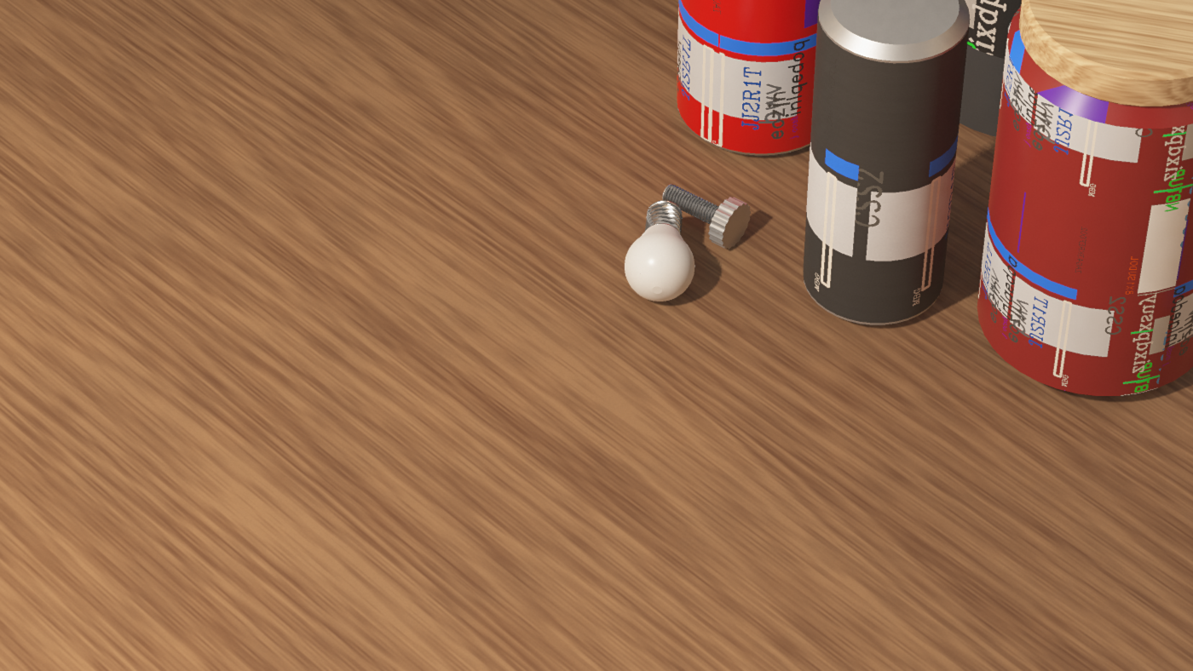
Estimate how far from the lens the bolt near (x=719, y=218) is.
1181 millimetres
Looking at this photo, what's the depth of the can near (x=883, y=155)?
1098 millimetres
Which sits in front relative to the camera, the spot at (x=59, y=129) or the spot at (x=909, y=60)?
the spot at (x=909, y=60)
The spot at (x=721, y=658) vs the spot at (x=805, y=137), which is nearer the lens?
the spot at (x=721, y=658)
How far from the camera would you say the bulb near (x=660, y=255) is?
1153 millimetres
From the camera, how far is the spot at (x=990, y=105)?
1230 millimetres
